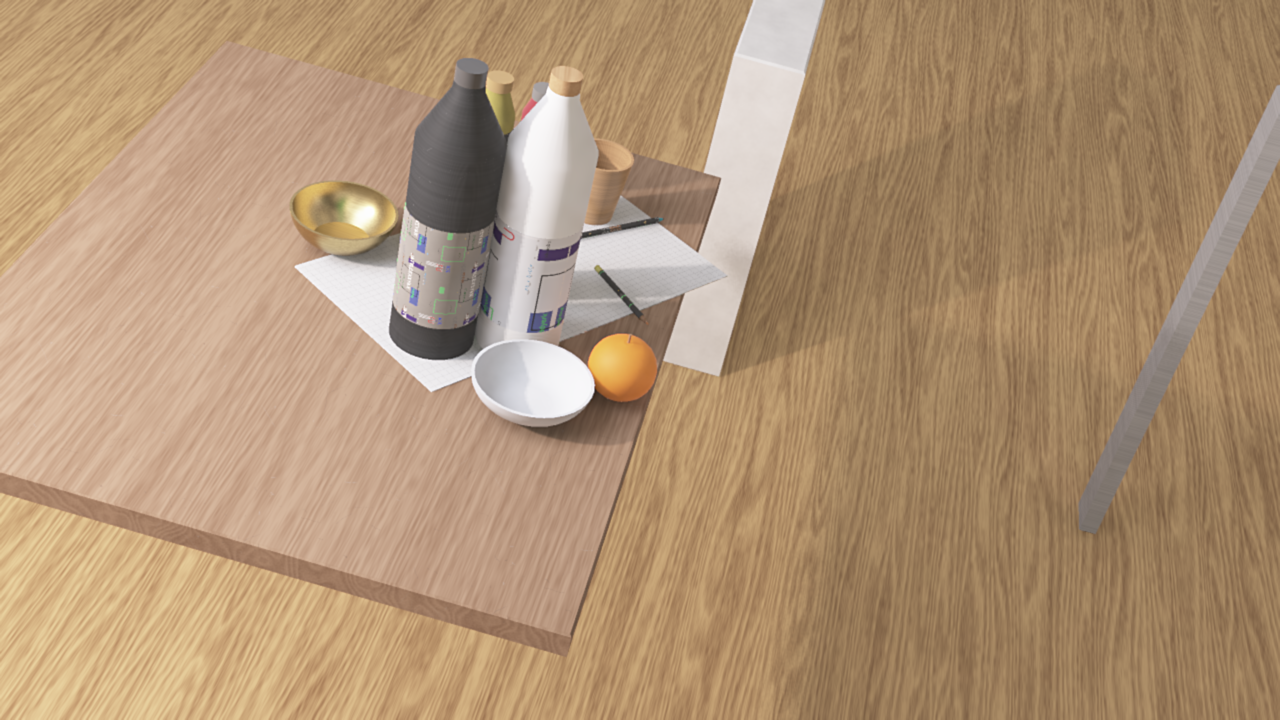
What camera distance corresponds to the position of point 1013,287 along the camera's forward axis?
12.267ft

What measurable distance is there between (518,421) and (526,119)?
0.944ft

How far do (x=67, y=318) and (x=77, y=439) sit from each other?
0.180m

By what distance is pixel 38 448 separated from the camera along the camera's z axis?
149.3 cm

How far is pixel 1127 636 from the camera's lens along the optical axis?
2.901 metres

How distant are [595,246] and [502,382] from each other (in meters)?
0.294

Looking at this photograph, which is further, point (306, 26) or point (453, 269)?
point (306, 26)

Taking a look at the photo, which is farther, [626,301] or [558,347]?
[626,301]

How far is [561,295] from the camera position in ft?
5.550

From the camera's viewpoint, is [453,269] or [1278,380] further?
[1278,380]

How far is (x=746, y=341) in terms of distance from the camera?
337.3cm

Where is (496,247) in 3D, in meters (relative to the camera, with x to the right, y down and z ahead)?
(-0.141, -0.111, 1.663)

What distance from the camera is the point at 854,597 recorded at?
284.3 centimetres

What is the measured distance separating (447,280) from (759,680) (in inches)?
48.13

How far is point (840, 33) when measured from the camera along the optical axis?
15.147ft

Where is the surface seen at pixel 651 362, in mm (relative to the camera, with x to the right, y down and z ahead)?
(11, 2, 1683)

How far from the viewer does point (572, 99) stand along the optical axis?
5.169 feet
